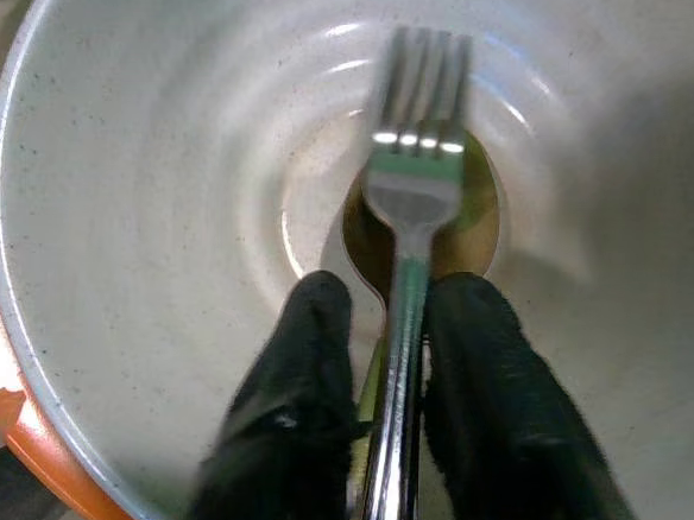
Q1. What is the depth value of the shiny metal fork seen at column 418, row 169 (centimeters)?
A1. Close to 12.9 centimeters.

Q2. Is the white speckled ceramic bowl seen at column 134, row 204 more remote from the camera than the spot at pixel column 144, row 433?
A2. Yep

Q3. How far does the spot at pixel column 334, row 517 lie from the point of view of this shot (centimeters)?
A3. About 6.8 centimeters from the camera.

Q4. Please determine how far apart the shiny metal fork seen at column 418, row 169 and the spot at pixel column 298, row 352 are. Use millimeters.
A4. That's roughly 71 millimeters.

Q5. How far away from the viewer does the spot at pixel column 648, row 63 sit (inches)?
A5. It's 4.5 inches away.

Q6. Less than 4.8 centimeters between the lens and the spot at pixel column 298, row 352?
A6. Nope

